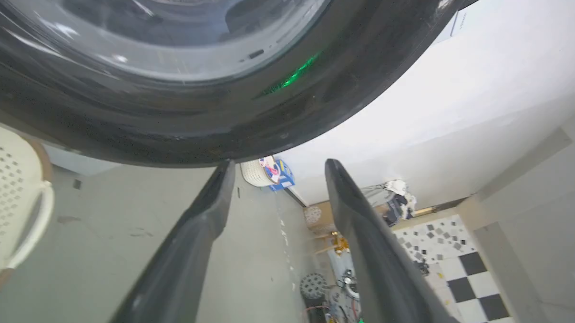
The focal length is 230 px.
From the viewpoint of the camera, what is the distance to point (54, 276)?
40.5 centimetres

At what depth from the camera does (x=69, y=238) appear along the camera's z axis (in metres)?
0.45

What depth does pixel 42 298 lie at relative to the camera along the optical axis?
378mm

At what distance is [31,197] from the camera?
315 mm

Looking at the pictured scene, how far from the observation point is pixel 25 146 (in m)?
0.31

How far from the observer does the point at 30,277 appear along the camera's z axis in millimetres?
371

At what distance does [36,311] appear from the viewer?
0.36 metres
